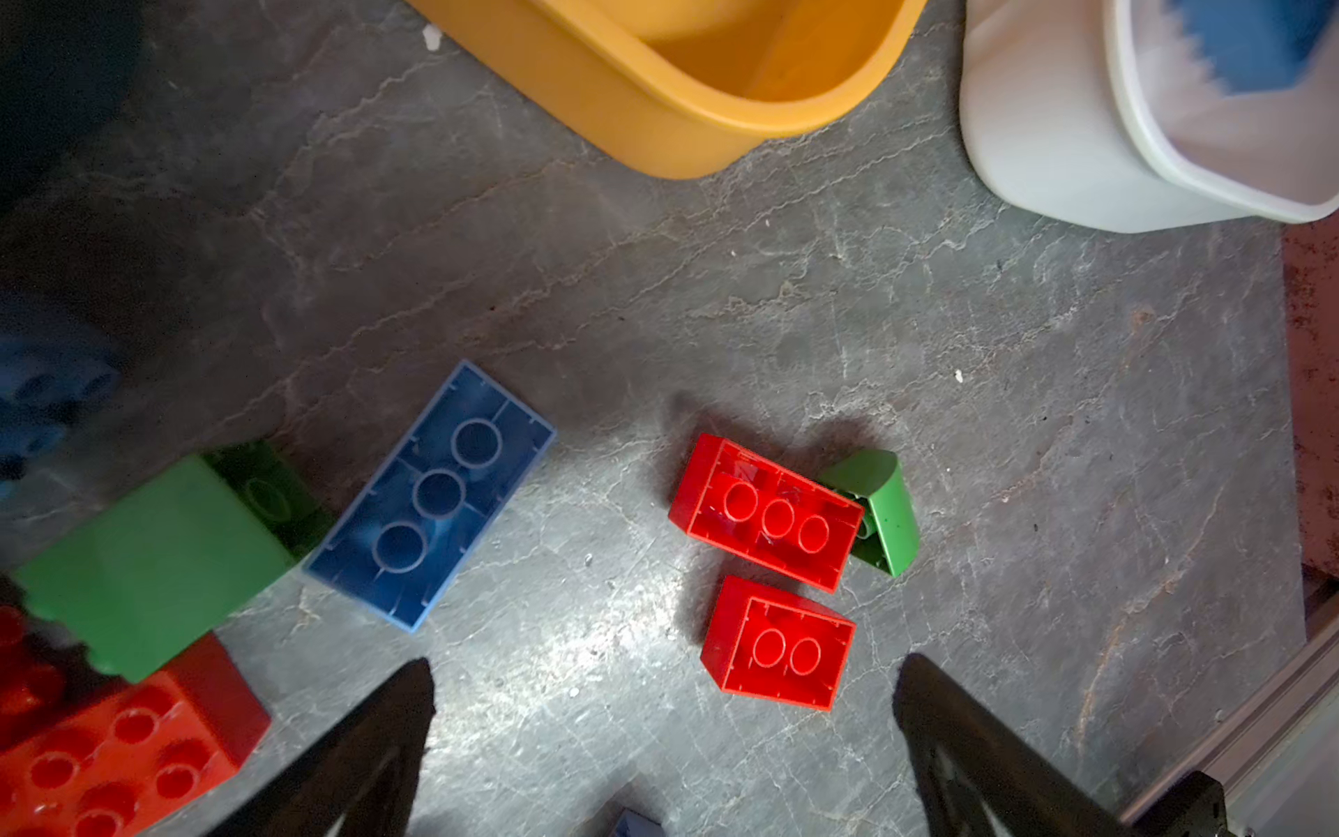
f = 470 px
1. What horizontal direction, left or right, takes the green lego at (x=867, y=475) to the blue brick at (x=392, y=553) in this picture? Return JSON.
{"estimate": "left"}
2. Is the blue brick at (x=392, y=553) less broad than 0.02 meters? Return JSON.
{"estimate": false}
